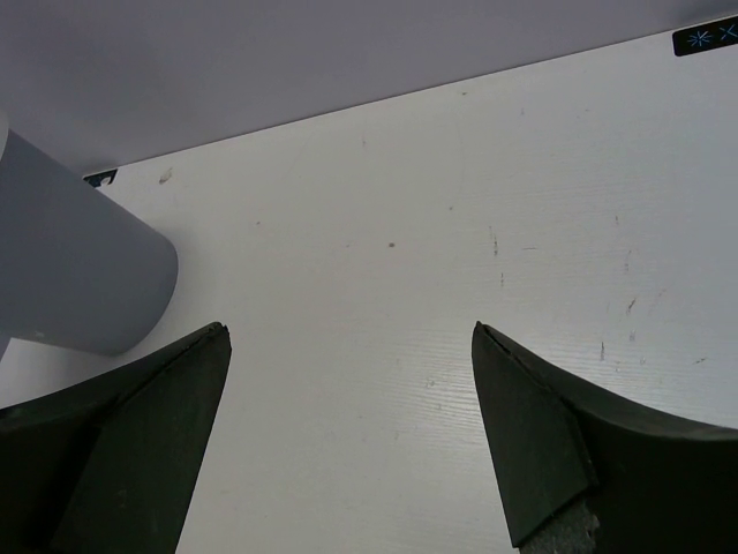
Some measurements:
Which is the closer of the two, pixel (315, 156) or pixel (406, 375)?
Pixel (406, 375) is closer.
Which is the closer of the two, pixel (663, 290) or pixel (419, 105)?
Pixel (663, 290) is closer.
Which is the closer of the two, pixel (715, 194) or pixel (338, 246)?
Pixel (715, 194) is closer.
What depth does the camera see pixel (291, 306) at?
It's roughly 52 centimeters from the lens.
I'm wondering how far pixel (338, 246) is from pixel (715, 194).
Just about 36 centimeters.
